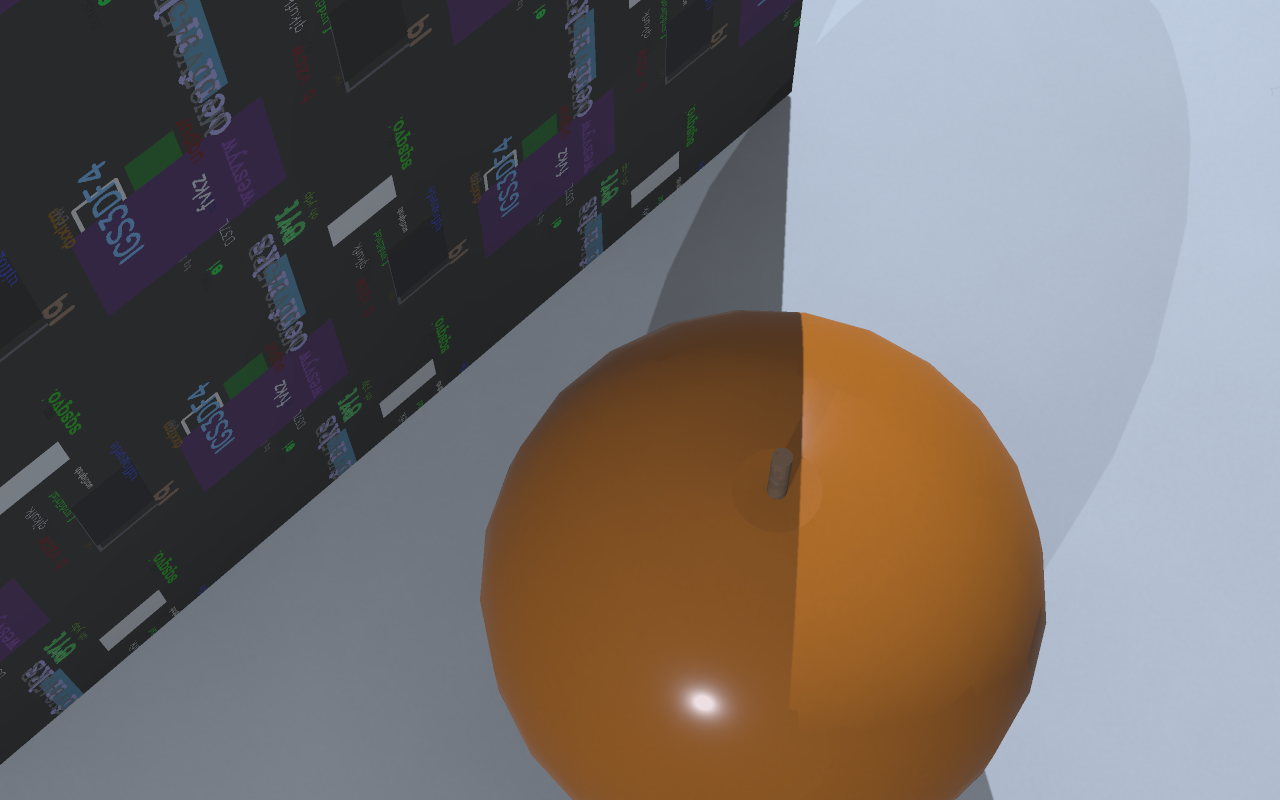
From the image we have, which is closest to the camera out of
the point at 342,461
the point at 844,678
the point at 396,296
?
the point at 844,678

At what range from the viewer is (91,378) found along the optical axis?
0.787ft

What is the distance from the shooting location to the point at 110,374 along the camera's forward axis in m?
0.243

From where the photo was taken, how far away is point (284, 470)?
29.9 cm

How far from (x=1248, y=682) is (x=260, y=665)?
0.154 metres

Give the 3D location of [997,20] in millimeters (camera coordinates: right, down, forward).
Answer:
(66, -70, 355)

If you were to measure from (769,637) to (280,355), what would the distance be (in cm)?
8.4

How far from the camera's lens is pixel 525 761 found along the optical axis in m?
0.297

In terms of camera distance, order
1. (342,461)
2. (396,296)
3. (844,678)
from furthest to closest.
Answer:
(342,461) → (396,296) → (844,678)

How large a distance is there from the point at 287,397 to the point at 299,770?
59mm

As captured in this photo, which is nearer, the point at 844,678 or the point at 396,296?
the point at 844,678

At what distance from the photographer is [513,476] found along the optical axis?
0.261m

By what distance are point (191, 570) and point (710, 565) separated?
0.330ft

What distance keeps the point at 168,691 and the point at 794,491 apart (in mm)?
117

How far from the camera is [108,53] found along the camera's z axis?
20.0 centimetres

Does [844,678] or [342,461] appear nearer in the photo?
[844,678]

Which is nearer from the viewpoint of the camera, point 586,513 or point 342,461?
point 586,513

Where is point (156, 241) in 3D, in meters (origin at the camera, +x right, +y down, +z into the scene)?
(-0.057, -0.019, 0.230)

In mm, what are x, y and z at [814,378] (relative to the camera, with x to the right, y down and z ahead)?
(22, -3, 248)

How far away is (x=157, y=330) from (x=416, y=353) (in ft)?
0.219

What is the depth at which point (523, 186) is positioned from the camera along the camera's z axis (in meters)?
0.293

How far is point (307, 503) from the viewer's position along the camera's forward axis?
0.314m

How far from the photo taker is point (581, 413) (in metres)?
0.255
